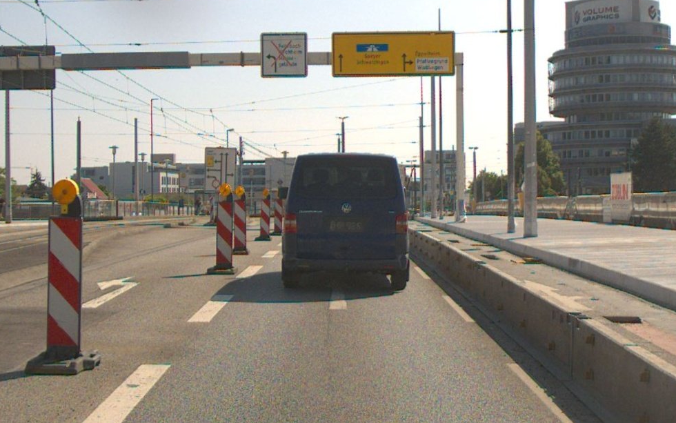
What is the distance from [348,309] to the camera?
44.8 ft

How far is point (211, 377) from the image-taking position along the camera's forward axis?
874 centimetres

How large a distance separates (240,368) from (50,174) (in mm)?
2175

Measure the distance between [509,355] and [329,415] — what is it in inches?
117

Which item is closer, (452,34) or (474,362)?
(474,362)

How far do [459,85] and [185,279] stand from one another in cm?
3653

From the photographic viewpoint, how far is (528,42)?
31.5 metres

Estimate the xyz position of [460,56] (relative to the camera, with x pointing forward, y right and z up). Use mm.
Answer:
(52647, 5808, 7038)

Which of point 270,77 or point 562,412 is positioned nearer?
point 562,412

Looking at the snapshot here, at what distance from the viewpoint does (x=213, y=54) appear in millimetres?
52847

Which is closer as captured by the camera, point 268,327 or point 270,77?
point 268,327

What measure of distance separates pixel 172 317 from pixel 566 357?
528cm

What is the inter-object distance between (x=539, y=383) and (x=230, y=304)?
20.1 feet

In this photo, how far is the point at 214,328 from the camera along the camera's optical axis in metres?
11.7

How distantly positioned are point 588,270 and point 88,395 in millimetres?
13751

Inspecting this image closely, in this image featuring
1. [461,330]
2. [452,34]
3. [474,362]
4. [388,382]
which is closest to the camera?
[388,382]

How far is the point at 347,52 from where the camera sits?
52.5 metres

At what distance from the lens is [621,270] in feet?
59.0

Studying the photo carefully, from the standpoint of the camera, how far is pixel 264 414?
7.58m

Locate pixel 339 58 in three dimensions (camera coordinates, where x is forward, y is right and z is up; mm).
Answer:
(52605, 56, 6913)

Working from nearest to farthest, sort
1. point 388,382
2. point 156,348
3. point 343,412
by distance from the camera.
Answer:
1. point 343,412
2. point 388,382
3. point 156,348

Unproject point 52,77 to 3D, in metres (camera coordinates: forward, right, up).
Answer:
(53.91, -13.83, 6.19)

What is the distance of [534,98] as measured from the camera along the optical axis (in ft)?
103
